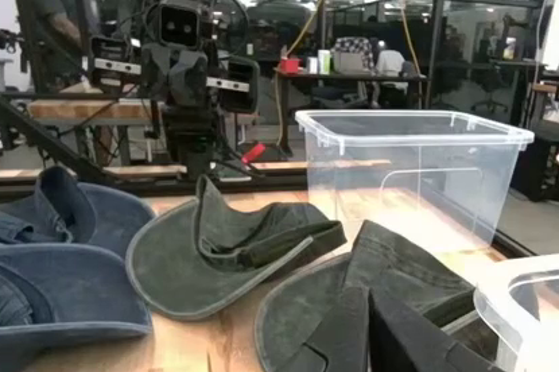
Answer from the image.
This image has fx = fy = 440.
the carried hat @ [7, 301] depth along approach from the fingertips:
23.7 centimeters
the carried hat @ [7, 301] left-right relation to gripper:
Left
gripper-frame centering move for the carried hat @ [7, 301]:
29.5 centimeters left, then 12.9 centimeters down
